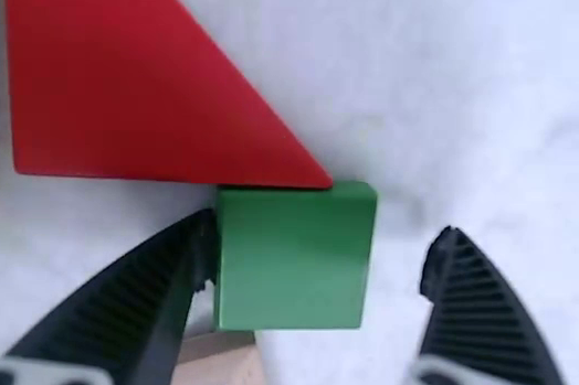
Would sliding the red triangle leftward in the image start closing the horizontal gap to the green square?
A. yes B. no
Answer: B
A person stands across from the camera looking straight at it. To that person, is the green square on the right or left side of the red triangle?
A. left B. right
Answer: A
